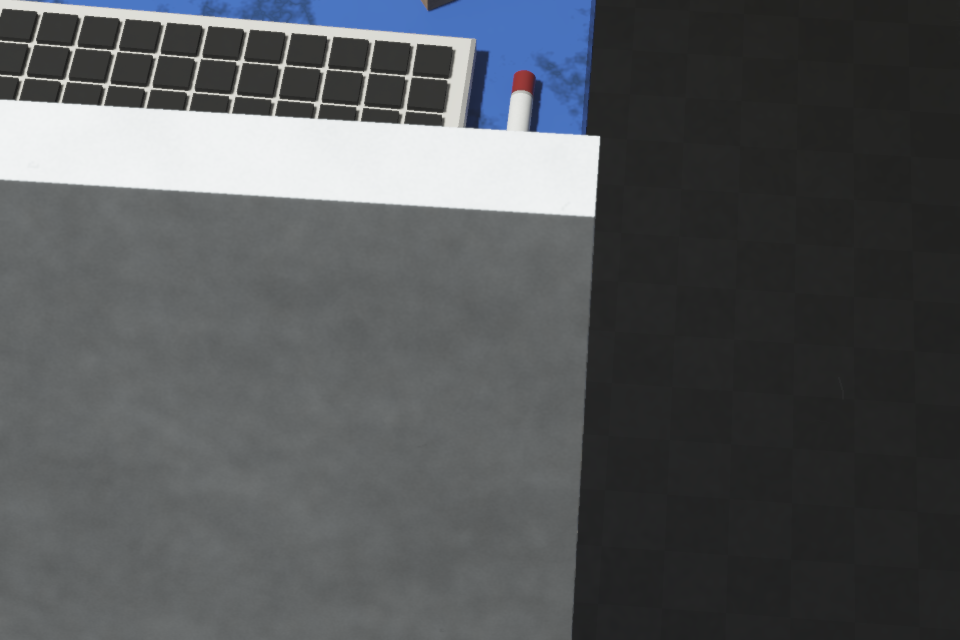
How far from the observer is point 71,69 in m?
1.005

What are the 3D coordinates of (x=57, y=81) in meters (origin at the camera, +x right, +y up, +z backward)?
(-0.188, 0.106, -1.002)

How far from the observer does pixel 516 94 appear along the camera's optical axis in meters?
1.004

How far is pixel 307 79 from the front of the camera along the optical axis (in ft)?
3.284

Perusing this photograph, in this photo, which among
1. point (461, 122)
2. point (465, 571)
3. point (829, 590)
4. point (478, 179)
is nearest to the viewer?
point (478, 179)

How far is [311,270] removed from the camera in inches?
18.98

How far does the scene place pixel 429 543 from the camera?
23.29 inches

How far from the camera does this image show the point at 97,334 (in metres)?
0.513

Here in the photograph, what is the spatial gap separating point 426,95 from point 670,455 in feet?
2.166

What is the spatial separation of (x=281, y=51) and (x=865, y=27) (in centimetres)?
89.7

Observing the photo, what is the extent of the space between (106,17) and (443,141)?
0.586 m

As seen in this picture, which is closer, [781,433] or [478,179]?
[478,179]

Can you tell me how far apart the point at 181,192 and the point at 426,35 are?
0.567 metres

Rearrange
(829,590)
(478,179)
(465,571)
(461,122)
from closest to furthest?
(478,179) → (465,571) → (461,122) → (829,590)

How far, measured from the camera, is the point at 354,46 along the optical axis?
3.314ft

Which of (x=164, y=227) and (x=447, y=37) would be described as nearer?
(x=164, y=227)

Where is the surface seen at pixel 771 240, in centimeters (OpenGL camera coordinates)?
(22.0, 6.0, -170.0)

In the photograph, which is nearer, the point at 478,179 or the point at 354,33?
the point at 478,179

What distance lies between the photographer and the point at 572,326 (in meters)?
0.493

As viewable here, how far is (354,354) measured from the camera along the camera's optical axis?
0.511 metres

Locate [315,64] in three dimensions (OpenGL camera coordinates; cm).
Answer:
(-7.3, 11.4, -100.6)

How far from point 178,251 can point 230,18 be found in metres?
0.560

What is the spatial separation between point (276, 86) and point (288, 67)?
10mm
